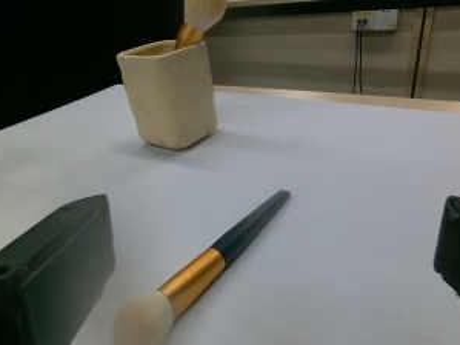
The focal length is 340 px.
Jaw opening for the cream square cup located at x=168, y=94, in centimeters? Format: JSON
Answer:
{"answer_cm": 10}
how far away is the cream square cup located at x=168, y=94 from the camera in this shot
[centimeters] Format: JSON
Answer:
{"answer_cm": 35}
